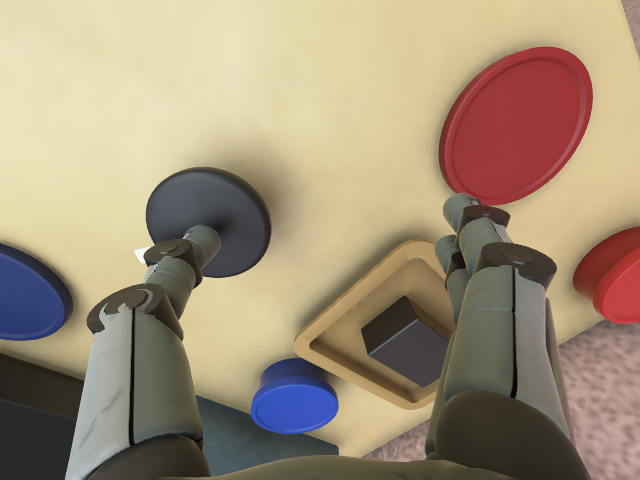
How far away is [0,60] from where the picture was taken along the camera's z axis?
5.46 inches

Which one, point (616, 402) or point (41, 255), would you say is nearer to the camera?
point (41, 255)

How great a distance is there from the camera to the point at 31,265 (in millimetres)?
190

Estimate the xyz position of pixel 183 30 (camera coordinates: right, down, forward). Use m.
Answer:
(-0.076, -0.117, 0.139)

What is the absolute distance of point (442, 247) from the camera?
0.127 meters

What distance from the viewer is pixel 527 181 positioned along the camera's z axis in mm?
189

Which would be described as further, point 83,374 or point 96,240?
point 83,374

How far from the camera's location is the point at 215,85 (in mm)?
152

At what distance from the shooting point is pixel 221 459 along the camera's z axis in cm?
25.9

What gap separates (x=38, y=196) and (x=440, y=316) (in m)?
0.353

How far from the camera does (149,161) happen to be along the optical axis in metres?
0.170

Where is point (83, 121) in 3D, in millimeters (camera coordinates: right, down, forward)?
(-148, -74, 156)

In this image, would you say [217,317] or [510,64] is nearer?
[510,64]

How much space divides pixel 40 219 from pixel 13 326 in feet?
0.371

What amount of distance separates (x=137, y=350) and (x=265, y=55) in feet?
0.531

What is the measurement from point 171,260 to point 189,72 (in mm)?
121

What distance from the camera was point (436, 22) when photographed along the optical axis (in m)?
0.146

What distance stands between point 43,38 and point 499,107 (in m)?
0.271

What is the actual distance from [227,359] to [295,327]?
87 mm

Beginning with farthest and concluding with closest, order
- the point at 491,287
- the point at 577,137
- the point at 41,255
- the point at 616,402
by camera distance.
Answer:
the point at 616,402, the point at 41,255, the point at 577,137, the point at 491,287

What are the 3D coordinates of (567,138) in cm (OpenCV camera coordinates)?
(17.5, -7.2, 17.6)

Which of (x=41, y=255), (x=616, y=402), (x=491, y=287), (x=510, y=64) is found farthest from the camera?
(x=616, y=402)

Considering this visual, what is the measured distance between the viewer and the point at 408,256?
0.648ft
